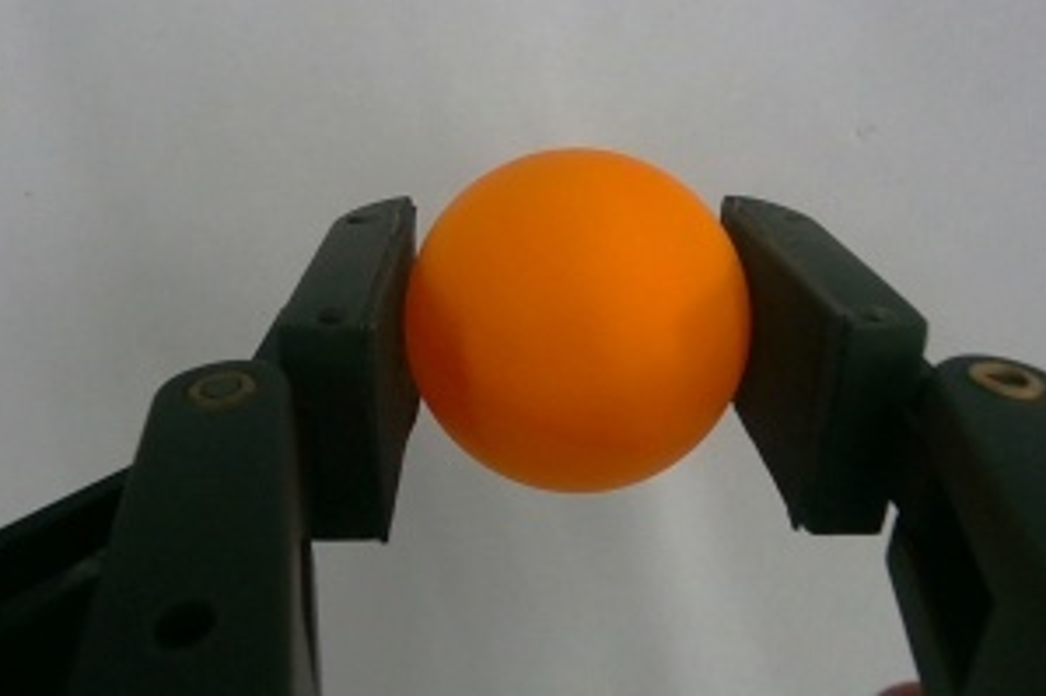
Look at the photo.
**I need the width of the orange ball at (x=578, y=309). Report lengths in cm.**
Approx. 4.2 cm

